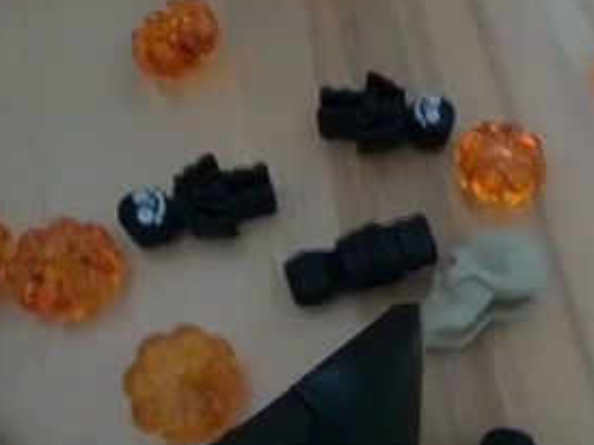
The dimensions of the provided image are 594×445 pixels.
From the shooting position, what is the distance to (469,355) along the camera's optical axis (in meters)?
0.159

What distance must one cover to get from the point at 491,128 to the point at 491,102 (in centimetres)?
1.8

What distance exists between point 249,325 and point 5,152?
0.077m

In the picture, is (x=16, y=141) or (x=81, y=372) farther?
(x=16, y=141)

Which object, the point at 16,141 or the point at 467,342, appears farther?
the point at 16,141

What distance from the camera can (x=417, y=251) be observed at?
0.159 meters

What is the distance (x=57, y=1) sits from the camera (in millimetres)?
213

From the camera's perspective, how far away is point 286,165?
18.5 centimetres

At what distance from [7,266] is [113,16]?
78 mm

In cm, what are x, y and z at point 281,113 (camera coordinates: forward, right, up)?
(19.1, -0.3, 2.9)

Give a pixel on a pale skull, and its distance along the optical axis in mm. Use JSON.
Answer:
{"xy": [482, 288], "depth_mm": 149}

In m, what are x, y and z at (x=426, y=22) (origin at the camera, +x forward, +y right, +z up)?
(0.202, 0.038, 0.058)

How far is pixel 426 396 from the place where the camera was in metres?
0.156

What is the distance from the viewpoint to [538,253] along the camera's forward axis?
152mm

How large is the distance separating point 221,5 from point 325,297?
9.5 centimetres

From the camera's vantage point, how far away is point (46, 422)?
162 millimetres

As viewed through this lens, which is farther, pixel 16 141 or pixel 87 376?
pixel 16 141

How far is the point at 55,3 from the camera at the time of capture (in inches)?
8.37
